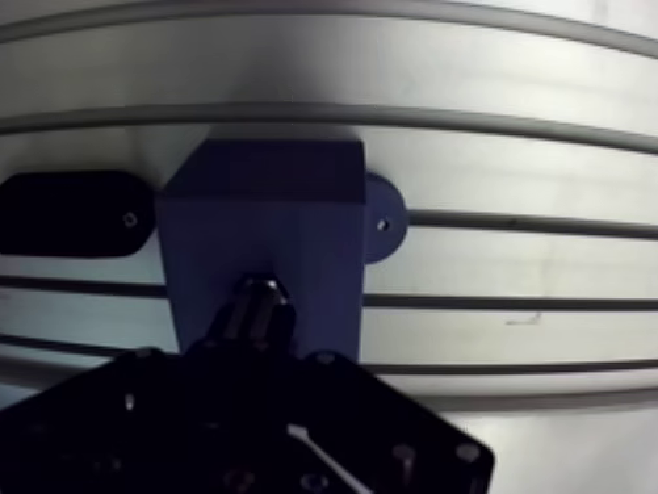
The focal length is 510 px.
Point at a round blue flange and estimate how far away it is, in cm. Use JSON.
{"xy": [385, 202], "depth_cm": 23.2}
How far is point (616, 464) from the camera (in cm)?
34.0
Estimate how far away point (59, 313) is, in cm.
27.8
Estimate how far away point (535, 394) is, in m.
0.31
